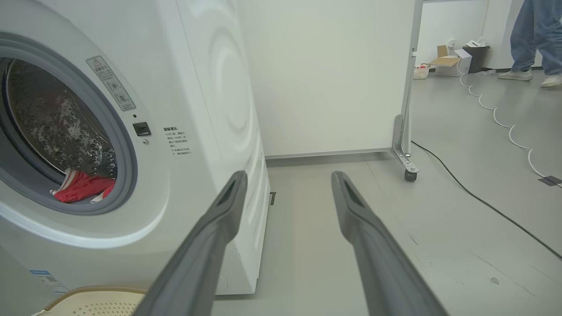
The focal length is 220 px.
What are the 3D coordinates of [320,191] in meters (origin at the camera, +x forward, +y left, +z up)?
(0.898, -0.174, -0.075)

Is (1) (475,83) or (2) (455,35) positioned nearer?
(1) (475,83)

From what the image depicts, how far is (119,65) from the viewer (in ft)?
0.888

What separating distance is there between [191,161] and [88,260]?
15.56 inches

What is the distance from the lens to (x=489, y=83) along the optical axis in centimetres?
210.3

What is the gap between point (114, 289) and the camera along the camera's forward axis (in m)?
0.460

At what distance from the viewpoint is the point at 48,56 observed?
0.280m

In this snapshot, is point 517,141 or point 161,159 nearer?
point 161,159

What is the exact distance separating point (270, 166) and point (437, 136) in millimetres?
954

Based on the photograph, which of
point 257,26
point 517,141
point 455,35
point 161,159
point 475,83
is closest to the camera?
point 161,159

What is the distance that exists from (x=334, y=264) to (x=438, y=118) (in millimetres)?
1374

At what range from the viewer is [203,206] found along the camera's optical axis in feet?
1.251

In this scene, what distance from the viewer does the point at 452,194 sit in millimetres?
775

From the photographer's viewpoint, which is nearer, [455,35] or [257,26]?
[257,26]

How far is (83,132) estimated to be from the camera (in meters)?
0.637

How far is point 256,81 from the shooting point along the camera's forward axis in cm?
84.6

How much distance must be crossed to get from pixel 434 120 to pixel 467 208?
918 mm

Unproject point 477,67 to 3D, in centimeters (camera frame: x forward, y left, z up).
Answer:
(275.7, -265.5, 140.6)

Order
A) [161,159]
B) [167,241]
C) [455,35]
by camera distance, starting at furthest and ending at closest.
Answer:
1. [455,35]
2. [167,241]
3. [161,159]

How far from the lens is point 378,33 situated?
74.9cm

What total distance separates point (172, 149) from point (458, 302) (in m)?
0.679

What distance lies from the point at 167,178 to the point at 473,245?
31.30 inches

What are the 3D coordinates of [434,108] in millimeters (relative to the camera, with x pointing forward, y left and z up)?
(1607, -1186, 491)
